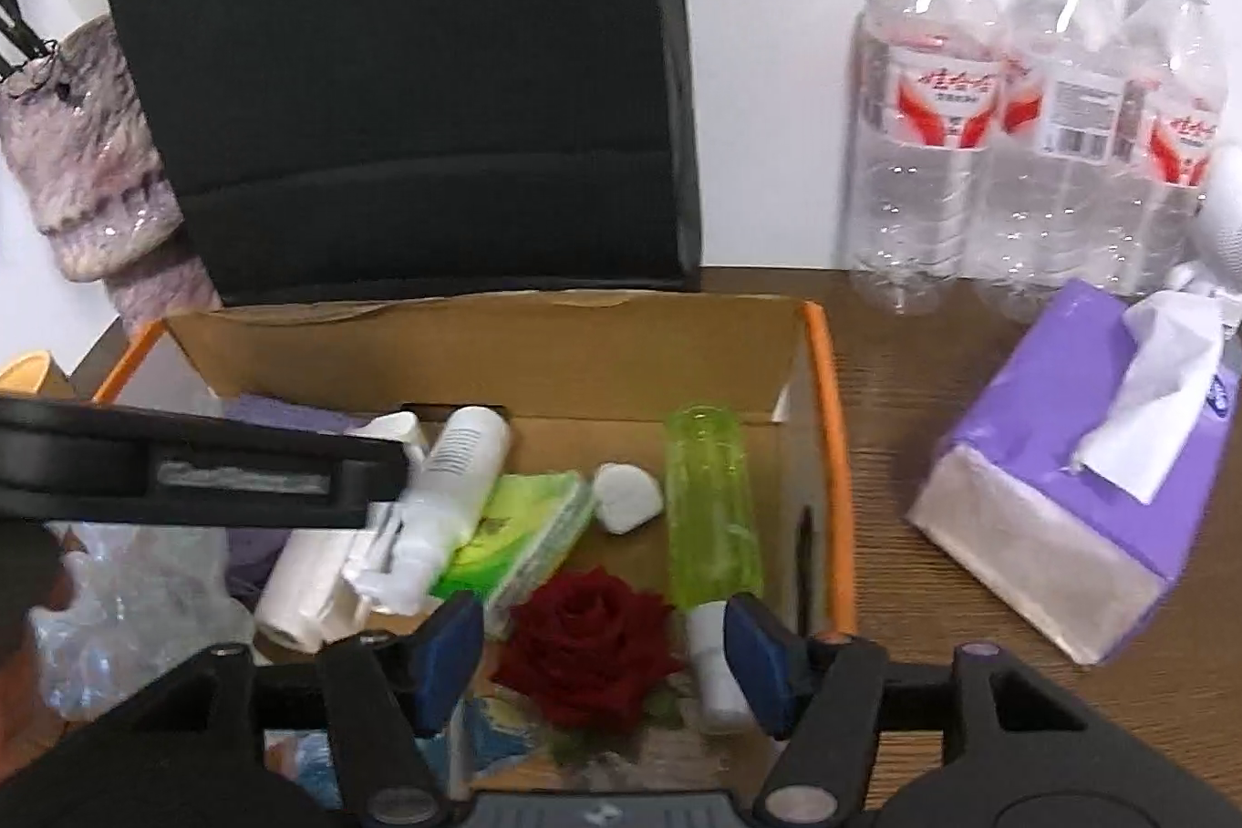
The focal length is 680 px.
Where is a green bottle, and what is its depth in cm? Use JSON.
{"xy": [708, 489], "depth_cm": 24.3}
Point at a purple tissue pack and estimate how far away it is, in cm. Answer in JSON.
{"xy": [1083, 559], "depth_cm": 17.6}
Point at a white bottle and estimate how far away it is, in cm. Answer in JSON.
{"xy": [926, 89], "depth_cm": 23.8}
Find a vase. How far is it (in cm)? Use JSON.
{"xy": [69, 122], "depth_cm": 24.2}
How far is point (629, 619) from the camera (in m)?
0.213
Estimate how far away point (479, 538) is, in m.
0.229
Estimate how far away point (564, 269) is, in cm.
27.5
